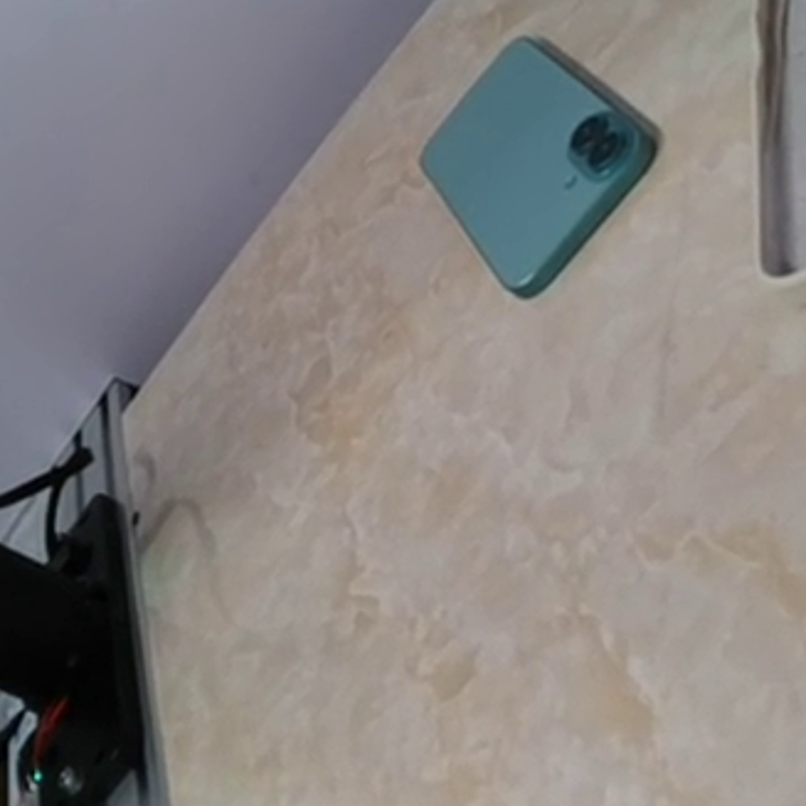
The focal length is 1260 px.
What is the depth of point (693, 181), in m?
0.384
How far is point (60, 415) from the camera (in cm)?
75.8
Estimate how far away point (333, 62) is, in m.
0.673
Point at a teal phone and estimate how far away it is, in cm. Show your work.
Location: (541, 149)
Edges: (468, 235), (596, 85)
Apparent size = sqrt((596 - 468)^2 + (235 - 85)^2) = 197 px
Real size: about 7.3 cm
Distance from the camera = focal length * real size / apparent size = 1260 * 7.3 / 197 = 46.7 cm
